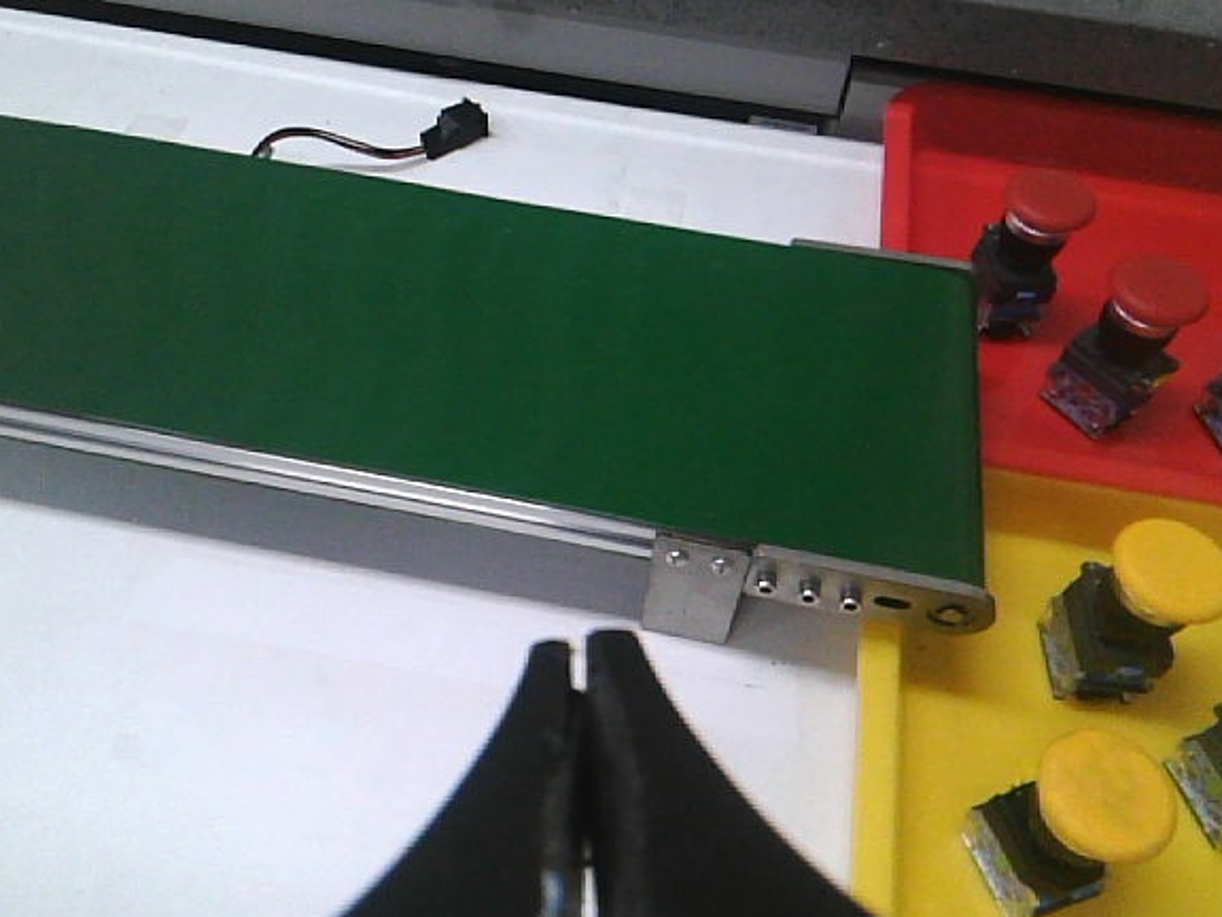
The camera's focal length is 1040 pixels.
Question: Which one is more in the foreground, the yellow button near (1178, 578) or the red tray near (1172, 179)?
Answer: Between the yellow button near (1178, 578) and the red tray near (1172, 179), the one that comes first in depth is the yellow button.

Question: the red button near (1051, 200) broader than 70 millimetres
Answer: no

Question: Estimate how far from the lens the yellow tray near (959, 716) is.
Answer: The estimated depth of the yellow tray near (959, 716) from the camera is 391 millimetres.

